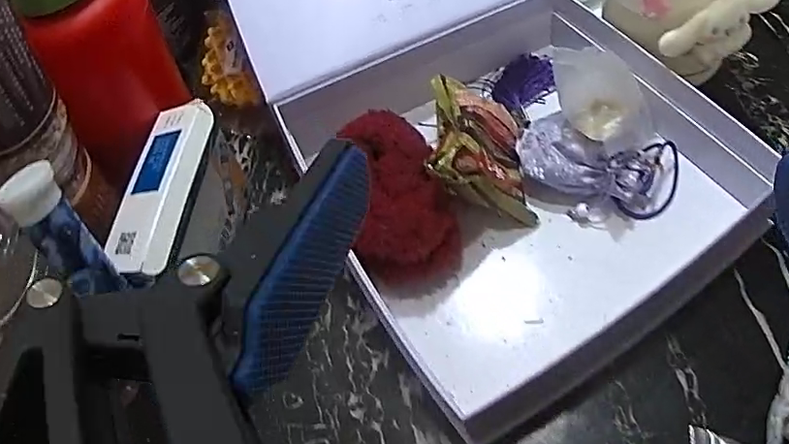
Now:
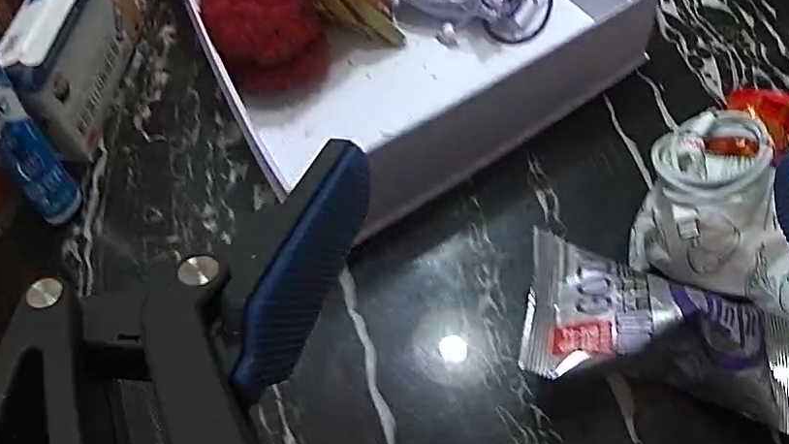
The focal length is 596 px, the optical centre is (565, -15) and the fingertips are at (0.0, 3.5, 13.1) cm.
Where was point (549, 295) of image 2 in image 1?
out of view
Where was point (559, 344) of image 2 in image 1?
out of view
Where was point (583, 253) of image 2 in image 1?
out of view
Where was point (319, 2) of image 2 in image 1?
[450, 188]
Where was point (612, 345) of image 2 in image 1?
out of view
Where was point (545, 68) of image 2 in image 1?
[691, 268]
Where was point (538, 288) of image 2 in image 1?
out of view
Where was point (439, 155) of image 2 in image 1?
[588, 354]
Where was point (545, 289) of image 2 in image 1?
out of view
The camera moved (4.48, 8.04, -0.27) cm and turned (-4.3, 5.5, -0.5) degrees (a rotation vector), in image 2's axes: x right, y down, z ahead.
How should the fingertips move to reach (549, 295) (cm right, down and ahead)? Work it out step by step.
Same point in image 1: out of view, so can't triangulate
Depth by eye ≈ 19.5 cm
Right of the camera ≈ -0.6 cm
Down from the camera ≈ 11.2 cm
From the fingertips = (right, down, depth) − fingertips = (-0.6, 11.2, 19.5) − (0.0, 3.5, 13.1) = (-0.6, 7.7, 6.4) cm
If I closed now, would that point be between the fingertips? no
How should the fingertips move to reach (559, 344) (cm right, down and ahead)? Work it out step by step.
Same point in image 1: out of view, so can't triangulate
Depth by eye ≈ 17.6 cm
Right of the camera ≈ -0.2 cm
Down from the camera ≈ 12.2 cm
From the fingertips = (right, down, depth) − fingertips = (-0.2, 12.2, 17.6) − (0.0, 3.5, 13.1) = (-0.2, 8.7, 4.5) cm
If I closed now, would that point be between the fingertips? no
